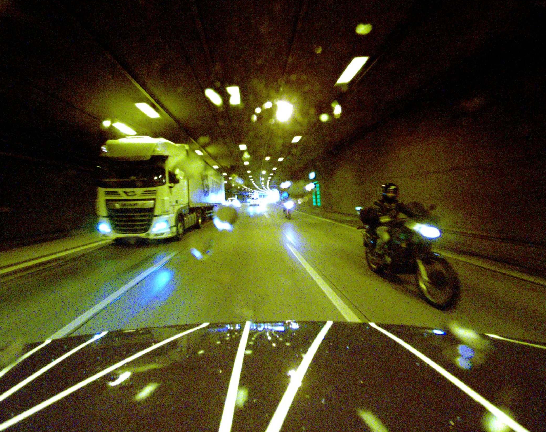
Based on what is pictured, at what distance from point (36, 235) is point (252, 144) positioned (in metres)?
12.0

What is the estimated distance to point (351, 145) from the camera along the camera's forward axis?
15.3 metres

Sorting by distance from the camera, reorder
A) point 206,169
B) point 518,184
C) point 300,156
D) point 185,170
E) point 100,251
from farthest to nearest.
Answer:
point 300,156, point 206,169, point 185,170, point 100,251, point 518,184

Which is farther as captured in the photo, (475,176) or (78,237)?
(78,237)

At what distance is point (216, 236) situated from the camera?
10.7 metres

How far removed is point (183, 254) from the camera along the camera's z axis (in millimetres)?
7266

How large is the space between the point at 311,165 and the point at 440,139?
17.1 metres

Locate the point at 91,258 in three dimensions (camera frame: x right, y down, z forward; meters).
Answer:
(-5.53, 1.30, 6.81)

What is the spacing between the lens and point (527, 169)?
239 inches

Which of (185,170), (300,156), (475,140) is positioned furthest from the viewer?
(300,156)

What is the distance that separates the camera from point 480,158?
7153mm

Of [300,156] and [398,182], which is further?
[300,156]

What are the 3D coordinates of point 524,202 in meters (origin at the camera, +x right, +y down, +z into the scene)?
(5.79, -0.33, 6.22)

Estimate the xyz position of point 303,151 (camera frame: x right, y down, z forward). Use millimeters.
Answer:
(2338, -5217, 19521)

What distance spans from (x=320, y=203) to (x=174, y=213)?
55.9ft

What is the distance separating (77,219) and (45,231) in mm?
2136

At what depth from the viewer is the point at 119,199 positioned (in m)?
7.49

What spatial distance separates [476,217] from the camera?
7.50m

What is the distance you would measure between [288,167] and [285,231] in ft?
64.6

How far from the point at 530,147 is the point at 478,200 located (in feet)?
5.80

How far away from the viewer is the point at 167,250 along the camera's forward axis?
7919 mm

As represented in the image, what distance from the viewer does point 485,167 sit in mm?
7004
